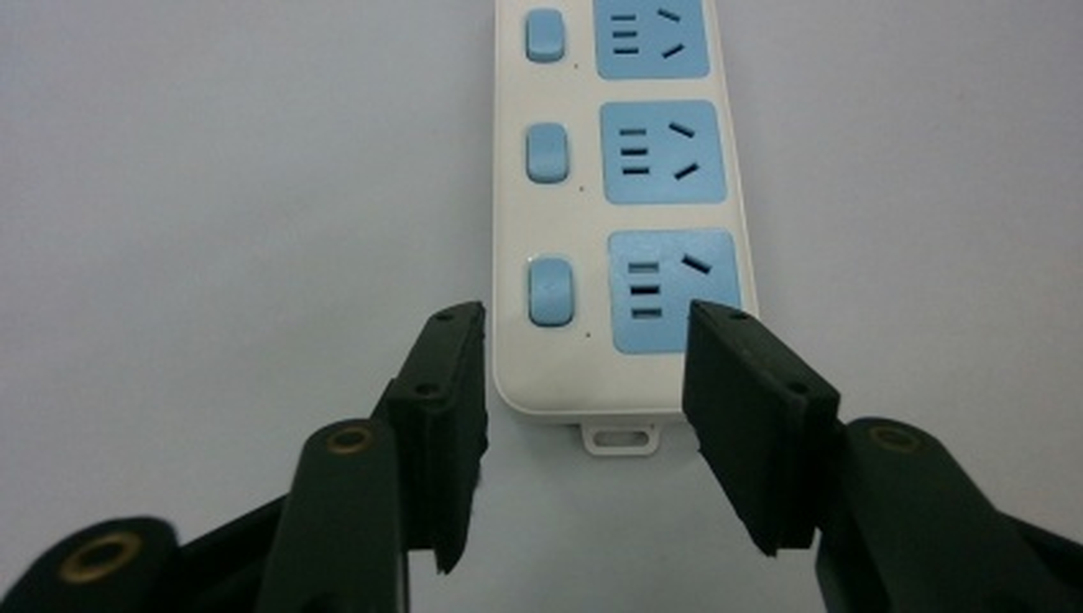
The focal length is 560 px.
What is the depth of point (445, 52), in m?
0.209
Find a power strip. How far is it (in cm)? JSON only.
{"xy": [619, 208], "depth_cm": 15.5}
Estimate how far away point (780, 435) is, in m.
0.071
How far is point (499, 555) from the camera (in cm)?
15.7
